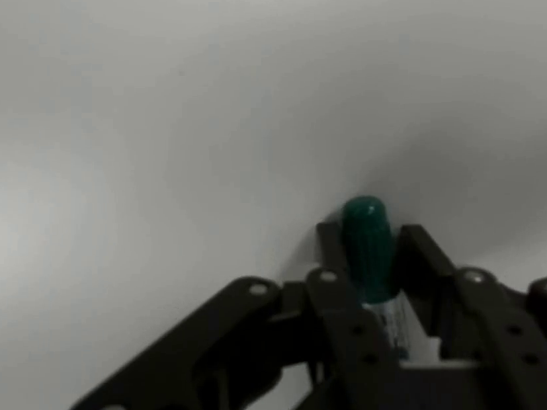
Operator: Is the point at <170, 390> at a shallower depth than the point at <328, 161>? Return a boolean.
Robot: True
Operator: Given 9cm, is the dark green cap near <367, 243> nearer the camera than that? Return a boolean.
Robot: False
Operator: With the point at <107, 382> as zero, what's the depth of the point at <526, 220>, in centimeters?
Robot: 7.6cm
Operator: I want to know how far the point at <41, 326> is from the camera. Use centimeters.
Robot: 19.0cm
Operator: please estimate depth for the point at <436, 57>
Use centimeters.
Robot: 15.3cm
Operator: Let me know the depth of the point at <47, 406>. Use centimeters.
Robot: 20.1cm
